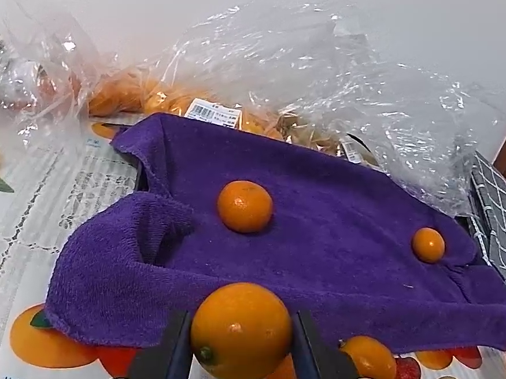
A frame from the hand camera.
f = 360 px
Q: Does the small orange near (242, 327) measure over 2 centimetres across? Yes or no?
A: Yes
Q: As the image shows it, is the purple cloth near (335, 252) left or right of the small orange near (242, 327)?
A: right
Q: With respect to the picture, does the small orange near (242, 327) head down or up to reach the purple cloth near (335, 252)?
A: up
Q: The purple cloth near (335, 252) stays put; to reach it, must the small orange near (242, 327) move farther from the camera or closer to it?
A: farther
